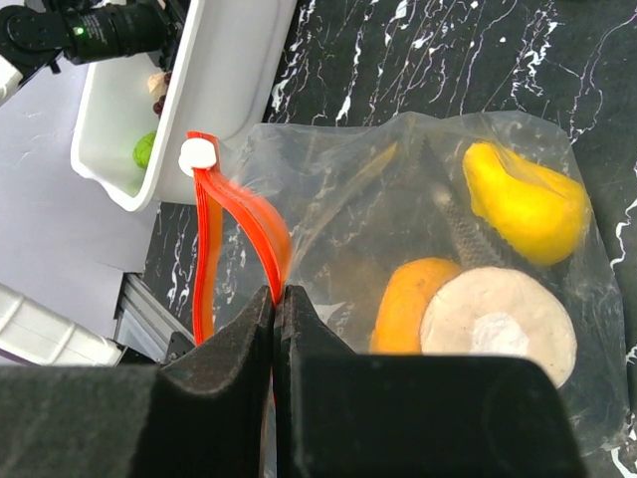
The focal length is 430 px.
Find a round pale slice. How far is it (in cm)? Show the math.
Location: (492, 314)
Edge pixels: (429, 301), (575, 338)
Apparent size = sqrt((575 - 429)^2 + (338 - 301)^2) = 151 px
True size: about 7.3 cm
Depth = focal length * true size / apparent size = 430 * 7.3 / 151 = 20.8 cm
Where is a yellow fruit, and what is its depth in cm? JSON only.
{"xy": [530, 201], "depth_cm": 25.6}
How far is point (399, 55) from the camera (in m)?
0.425
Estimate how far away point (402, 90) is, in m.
0.419
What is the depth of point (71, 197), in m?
0.725
